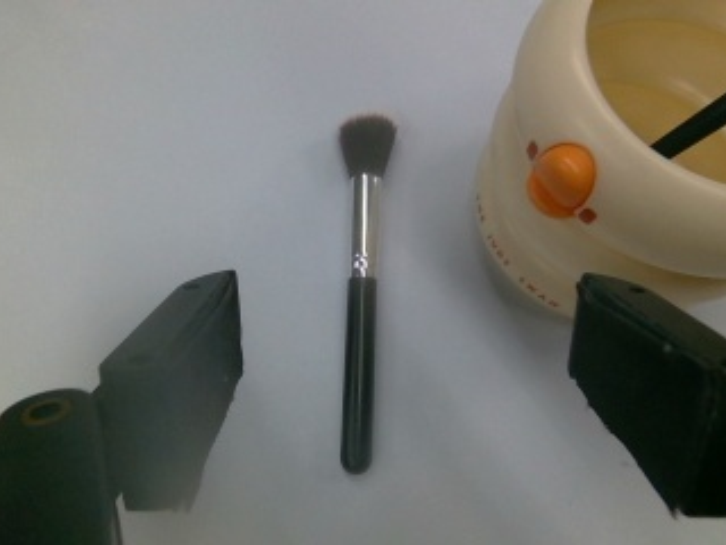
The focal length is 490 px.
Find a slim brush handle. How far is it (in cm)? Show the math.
Location: (361, 296)
Opposite edges: (355, 473), (363, 278)
Size in pixels = √((363 − 355)² + (473 − 278)²) = 195 px
True size ≈ 7.4 cm
Depth = focal length × true size / size in pixels = 490 × 7.4 / 195 = 18.6 cm
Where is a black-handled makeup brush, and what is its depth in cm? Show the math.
Location: (368, 132)
Opposite edges: (368, 116), (368, 466)
Size in pixels = 466 − 116 = 350 px
True size ≈ 14.2 cm
Depth = focal length × true size / size in pixels = 490 × 14.2 / 350 = 19.9 cm
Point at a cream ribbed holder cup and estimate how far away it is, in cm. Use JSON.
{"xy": [708, 221], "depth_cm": 11.3}
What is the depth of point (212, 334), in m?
0.084
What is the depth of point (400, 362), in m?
0.199
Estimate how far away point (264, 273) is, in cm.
21.3
